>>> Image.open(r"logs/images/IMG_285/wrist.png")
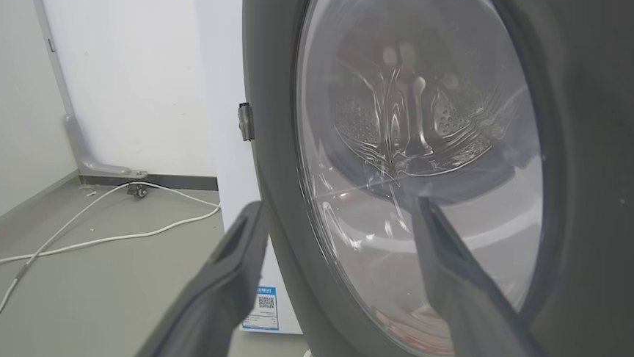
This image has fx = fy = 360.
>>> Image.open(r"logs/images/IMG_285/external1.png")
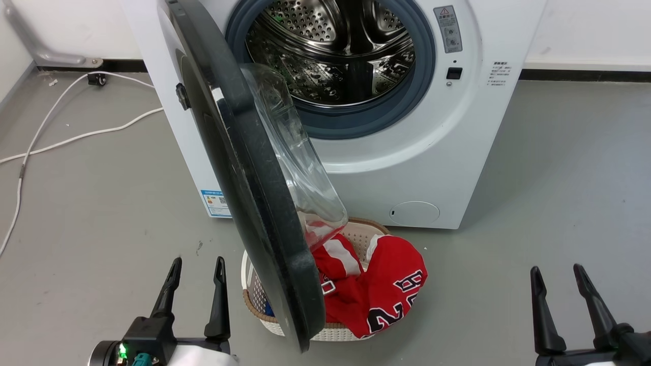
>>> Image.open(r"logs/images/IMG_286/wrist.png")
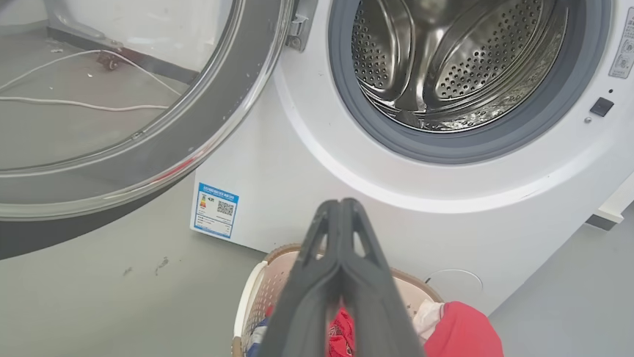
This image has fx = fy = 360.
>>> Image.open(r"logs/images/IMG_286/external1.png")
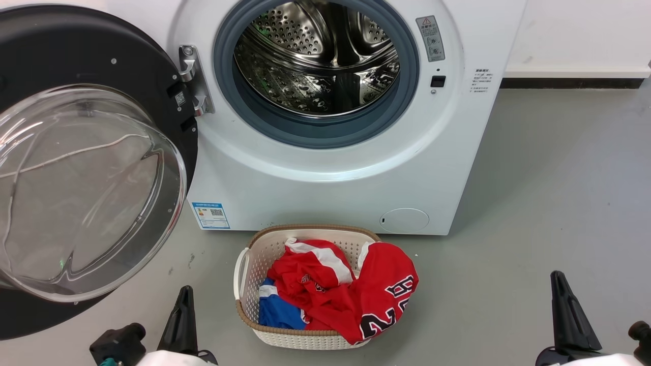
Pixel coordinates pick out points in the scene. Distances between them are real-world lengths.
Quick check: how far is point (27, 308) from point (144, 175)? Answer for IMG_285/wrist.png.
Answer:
0.526 meters
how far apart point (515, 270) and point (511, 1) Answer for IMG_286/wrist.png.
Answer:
0.538 meters
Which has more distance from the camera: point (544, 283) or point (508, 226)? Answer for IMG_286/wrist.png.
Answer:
point (544, 283)
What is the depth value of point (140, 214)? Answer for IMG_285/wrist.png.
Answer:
1.129 meters
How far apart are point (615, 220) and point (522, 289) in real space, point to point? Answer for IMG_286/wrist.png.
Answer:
0.677 meters
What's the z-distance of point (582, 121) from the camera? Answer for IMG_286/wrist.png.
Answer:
0.456 meters
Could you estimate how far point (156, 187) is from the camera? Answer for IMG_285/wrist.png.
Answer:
1.270 meters
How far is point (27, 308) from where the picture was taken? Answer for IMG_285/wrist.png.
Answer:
0.810 meters
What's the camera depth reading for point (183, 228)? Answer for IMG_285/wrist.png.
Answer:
1.067 meters
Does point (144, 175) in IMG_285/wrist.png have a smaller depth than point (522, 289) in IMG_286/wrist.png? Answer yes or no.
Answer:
no
